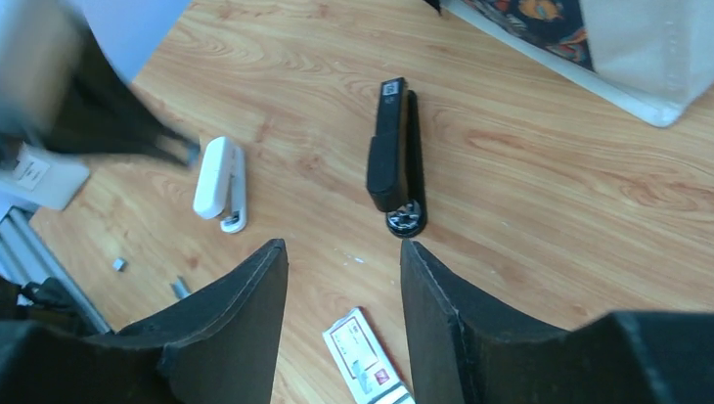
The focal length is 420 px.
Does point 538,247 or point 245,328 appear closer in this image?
point 245,328

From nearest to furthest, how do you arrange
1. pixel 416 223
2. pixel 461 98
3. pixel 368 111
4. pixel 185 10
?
1. pixel 416 223
2. pixel 461 98
3. pixel 368 111
4. pixel 185 10

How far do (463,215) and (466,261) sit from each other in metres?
0.040

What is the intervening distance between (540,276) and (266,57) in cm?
42.3

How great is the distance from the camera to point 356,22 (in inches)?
19.84

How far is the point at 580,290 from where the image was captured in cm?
30.4

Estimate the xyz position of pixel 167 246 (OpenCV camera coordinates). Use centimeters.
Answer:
(-22.2, 5.2, 48.4)

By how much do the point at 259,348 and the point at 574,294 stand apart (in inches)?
10.69

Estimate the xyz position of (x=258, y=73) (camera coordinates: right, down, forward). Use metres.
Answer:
(-0.128, -0.167, 0.540)

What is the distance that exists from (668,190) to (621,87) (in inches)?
3.36

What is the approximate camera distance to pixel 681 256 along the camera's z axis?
288mm

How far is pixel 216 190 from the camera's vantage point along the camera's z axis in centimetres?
41.5

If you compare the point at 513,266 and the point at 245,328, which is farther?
the point at 513,266

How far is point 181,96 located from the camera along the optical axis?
23.25 inches

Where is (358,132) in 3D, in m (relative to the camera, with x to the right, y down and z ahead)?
(0.001, -0.072, 0.438)

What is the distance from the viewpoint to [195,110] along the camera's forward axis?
22.26 inches

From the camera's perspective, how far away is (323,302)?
37.9 cm

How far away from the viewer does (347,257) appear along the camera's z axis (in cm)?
38.6

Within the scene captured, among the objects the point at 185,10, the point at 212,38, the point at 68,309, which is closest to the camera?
the point at 68,309

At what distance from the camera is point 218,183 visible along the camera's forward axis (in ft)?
1.381

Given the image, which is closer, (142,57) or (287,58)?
(287,58)

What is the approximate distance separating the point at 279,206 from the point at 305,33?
0.786ft
